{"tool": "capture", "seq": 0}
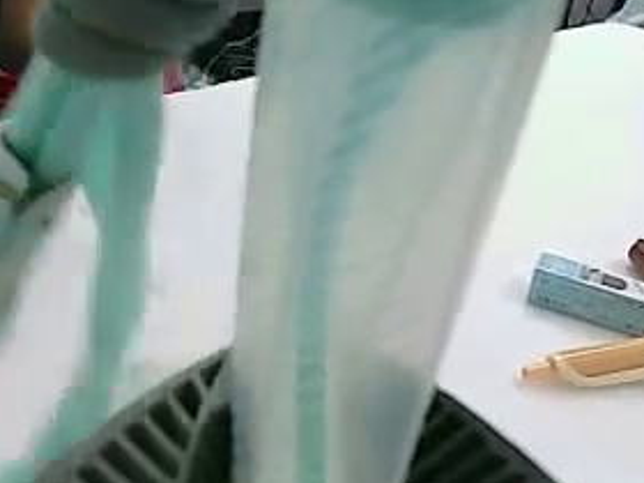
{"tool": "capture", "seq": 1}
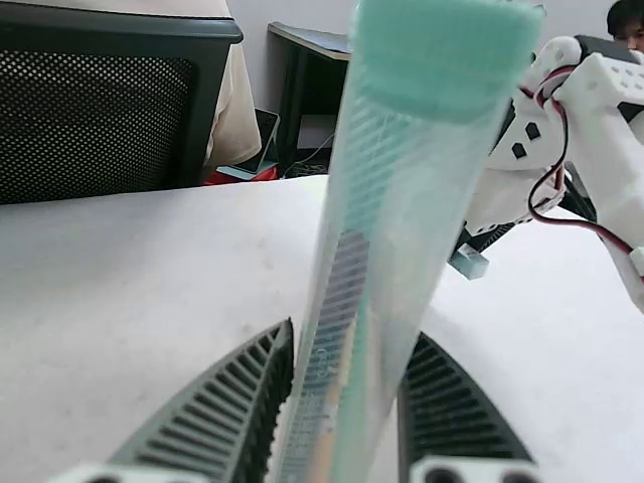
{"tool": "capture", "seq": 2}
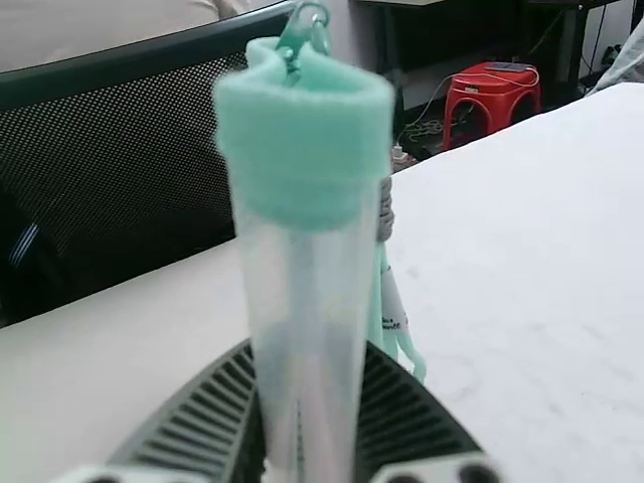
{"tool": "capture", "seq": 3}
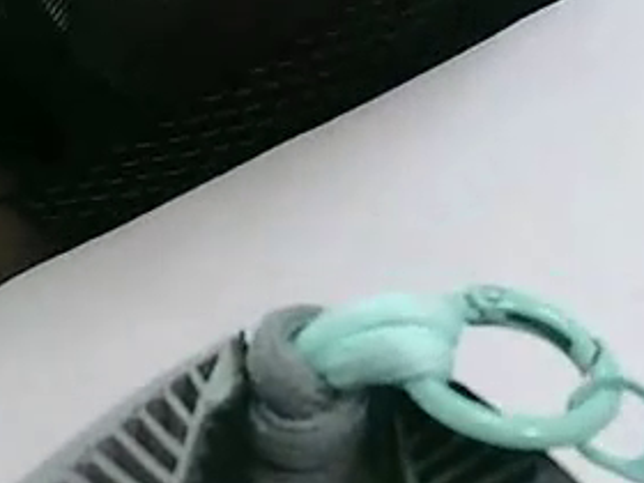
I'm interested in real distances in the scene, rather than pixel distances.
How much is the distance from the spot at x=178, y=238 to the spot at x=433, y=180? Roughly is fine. about 0.09 m
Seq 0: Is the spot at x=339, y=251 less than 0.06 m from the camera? no
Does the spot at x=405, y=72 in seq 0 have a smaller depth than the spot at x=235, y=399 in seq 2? yes
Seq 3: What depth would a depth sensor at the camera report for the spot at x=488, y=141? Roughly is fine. about 0.35 m
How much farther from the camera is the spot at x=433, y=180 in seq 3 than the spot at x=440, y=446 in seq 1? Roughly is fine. 0.26 m
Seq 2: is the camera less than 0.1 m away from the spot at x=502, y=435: no
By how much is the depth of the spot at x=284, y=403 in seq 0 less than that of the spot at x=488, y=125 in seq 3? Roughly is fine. 0.24 m
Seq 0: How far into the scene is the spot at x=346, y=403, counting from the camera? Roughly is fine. about 0.10 m
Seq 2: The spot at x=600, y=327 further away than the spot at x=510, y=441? yes
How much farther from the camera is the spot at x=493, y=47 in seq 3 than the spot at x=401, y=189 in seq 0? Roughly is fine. 0.27 m
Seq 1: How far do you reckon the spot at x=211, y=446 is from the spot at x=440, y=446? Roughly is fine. about 0.04 m
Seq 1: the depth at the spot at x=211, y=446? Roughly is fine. about 0.09 m
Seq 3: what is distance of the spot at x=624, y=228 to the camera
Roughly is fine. about 0.32 m
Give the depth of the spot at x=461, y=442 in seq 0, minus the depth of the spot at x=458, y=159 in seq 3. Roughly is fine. -0.23 m
